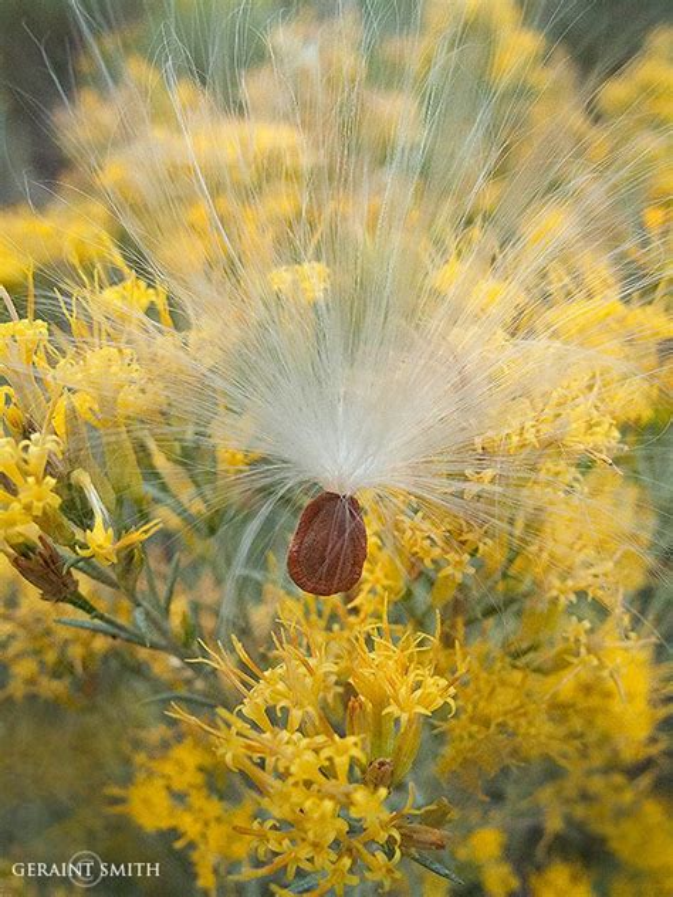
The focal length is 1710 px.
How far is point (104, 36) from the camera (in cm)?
15.9
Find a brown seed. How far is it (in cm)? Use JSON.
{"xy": [328, 545], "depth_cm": 13.8}
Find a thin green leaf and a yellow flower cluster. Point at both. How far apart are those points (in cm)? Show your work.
Thin green leaf: pixel (181, 699), depth ≈ 15.2 cm
Yellow flower cluster: pixel (317, 757), depth ≈ 13.8 cm
Difference in the image plane ≈ 1.3 cm
Depth difference = 15.2 − 13.8 = 1.4 cm
Total distance = √(difference in the image plane² + depth difference²) = √(1.3² + 1.4²) = 1.9 cm
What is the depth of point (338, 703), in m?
0.146
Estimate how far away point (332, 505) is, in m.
0.143
